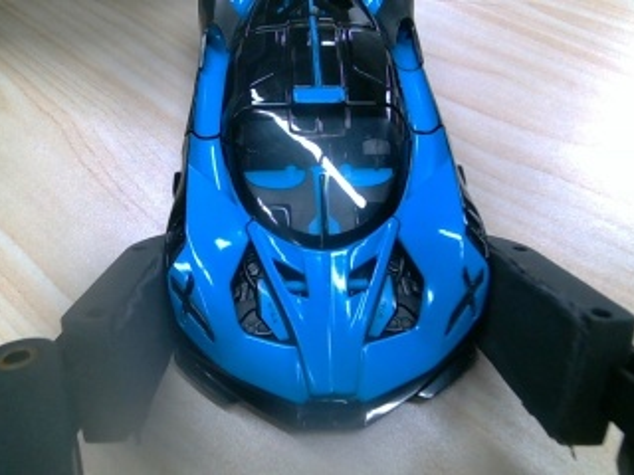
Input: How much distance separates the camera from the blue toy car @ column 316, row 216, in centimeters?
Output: The camera is 8.0 cm from the blue toy car @ column 316, row 216.
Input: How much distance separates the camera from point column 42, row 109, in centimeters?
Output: The camera is 13.5 cm from point column 42, row 109.
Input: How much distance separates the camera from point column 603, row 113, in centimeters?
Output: The camera is 14.7 cm from point column 603, row 113.
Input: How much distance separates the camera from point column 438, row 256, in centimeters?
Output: The camera is 7.9 cm from point column 438, row 256.
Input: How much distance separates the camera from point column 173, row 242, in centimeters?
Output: The camera is 7.9 cm from point column 173, row 242.
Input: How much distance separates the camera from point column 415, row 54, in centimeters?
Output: The camera is 10.2 cm from point column 415, row 54.
